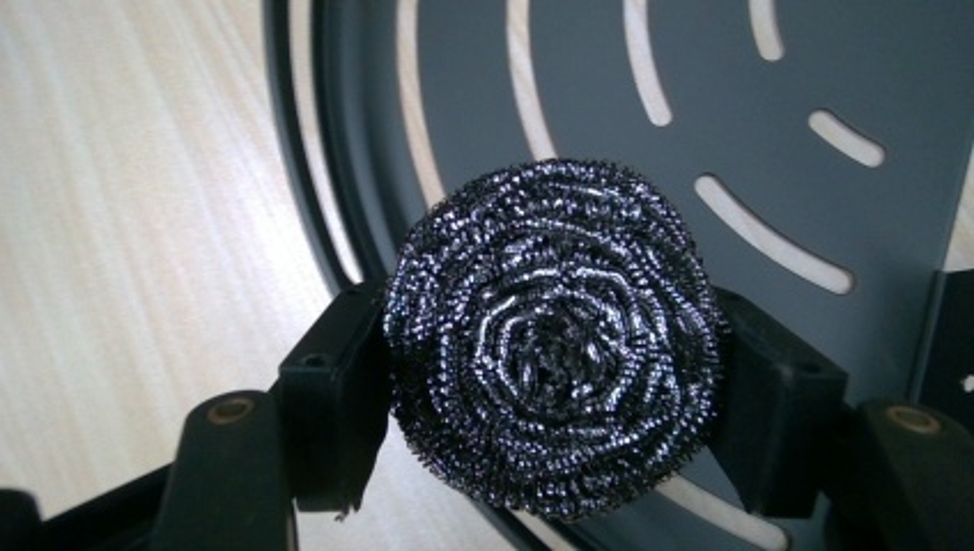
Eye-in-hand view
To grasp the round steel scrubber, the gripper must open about 2 in.
